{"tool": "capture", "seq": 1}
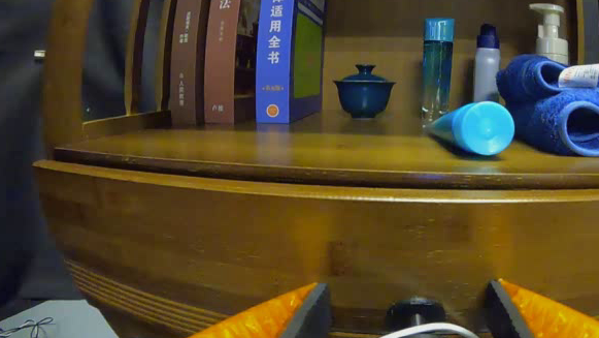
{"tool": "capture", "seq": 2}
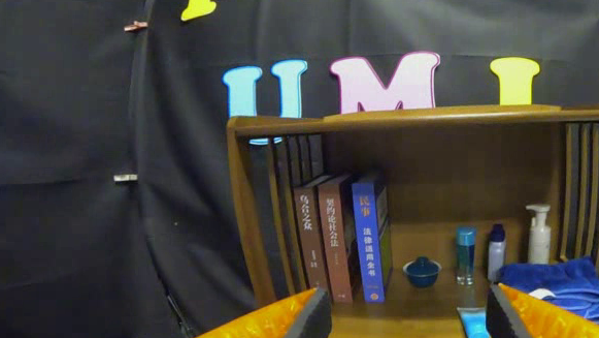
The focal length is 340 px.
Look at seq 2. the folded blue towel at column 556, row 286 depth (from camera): 38.8 cm
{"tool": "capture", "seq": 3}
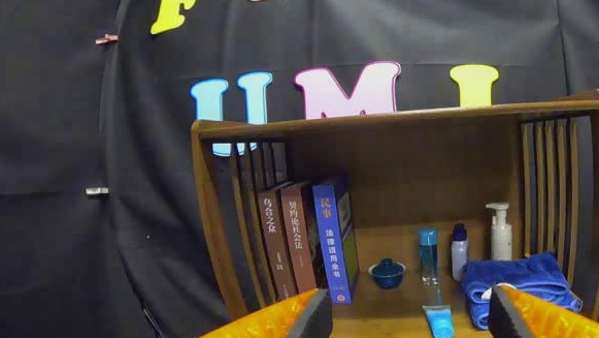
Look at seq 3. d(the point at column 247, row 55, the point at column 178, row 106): 34.2 cm
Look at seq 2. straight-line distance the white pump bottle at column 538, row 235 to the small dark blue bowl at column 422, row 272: 25.0 cm
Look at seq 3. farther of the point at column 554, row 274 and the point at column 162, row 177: the point at column 162, row 177
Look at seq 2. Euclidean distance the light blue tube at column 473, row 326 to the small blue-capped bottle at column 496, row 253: 21.3 cm
